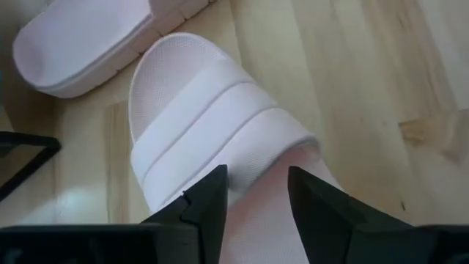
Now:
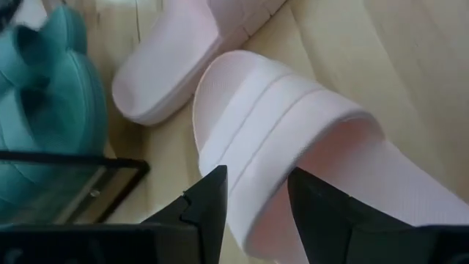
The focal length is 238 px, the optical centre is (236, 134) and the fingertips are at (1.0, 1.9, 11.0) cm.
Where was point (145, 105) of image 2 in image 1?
[57, 75]
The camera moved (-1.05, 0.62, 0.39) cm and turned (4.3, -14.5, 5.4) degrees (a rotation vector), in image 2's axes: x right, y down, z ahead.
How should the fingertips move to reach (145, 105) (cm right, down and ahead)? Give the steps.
In image 1: (57, 75)
Lens distortion: small
With the camera's turn undone = (57, 75) rotated by (-4.3, 14.5, -5.4) degrees = (136, 112)
Shift in x = 136 - 145 = -9 px, too small to triangulate
Depth ~ 21.9 cm
Right of the camera = (x - centre x) * depth / focal length = (145 - 236) * 21.9 / 238 = -8.4 cm
Down from the camera = (y - centre y) * depth / focal length = (105 - 134) * 21.9 / 238 = -2.7 cm
From the fingertips = (right, down, depth) - fingertips = (-8.4, -2.7, 21.9) - (1.0, 1.9, 11.0) = (-9.4, -4.6, 10.9) cm
Would closing now pinch that exact spot? no
